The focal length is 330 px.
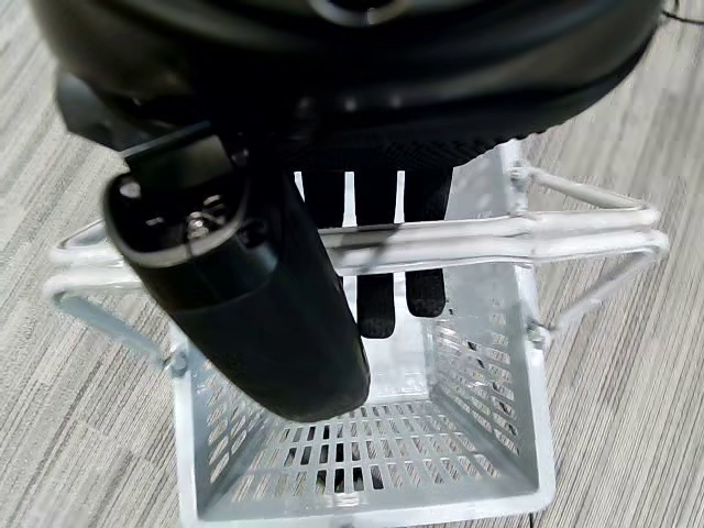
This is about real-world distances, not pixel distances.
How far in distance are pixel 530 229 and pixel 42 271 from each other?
858 mm

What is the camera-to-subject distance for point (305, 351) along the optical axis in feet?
0.244

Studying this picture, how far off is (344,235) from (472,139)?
0.183ft

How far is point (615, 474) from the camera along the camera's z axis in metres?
0.541

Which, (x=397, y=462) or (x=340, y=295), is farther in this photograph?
(x=397, y=462)

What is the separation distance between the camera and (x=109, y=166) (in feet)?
2.289

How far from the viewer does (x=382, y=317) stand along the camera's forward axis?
127 mm

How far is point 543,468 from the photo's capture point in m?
0.246

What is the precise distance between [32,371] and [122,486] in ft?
0.904

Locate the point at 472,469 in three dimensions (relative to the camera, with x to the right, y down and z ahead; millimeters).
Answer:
(104, 167, 286)

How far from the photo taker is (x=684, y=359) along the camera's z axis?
578mm

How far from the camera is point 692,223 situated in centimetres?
61.8

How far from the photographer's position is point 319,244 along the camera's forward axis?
7.3 centimetres

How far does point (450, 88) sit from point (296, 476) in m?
0.299

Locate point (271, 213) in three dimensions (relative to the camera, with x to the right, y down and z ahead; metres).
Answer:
(-0.014, -0.011, 0.058)

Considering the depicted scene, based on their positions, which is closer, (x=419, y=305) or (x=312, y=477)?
(x=419, y=305)

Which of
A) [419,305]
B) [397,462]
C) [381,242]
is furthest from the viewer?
[397,462]

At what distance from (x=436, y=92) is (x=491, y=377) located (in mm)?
303

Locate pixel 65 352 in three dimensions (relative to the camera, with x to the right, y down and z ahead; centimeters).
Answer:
(-52.8, 14.4, 61.4)

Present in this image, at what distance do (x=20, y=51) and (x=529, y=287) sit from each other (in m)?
1.209

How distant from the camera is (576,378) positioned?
57.2cm

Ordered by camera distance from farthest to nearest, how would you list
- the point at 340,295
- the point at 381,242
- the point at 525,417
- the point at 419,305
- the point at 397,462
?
the point at 397,462 > the point at 525,417 > the point at 419,305 > the point at 381,242 > the point at 340,295
